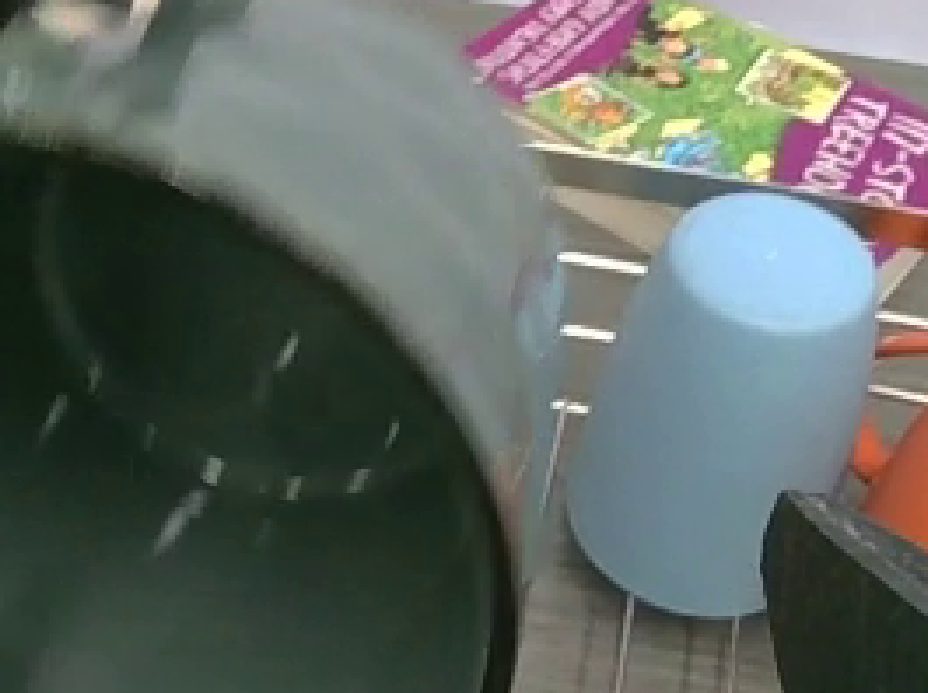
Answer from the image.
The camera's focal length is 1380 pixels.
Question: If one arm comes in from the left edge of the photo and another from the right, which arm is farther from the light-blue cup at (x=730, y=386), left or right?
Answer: left

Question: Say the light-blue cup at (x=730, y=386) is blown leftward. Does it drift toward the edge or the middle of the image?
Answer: the middle

